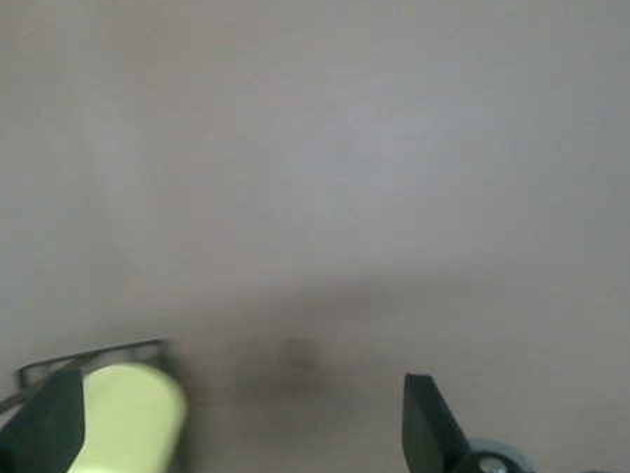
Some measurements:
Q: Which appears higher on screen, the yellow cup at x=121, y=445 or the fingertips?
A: the fingertips
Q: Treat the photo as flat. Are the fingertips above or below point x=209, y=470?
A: above
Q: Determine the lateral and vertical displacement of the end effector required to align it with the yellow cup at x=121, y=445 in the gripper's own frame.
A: 83 mm left; 108 mm down
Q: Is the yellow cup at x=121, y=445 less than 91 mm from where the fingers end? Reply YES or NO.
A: NO
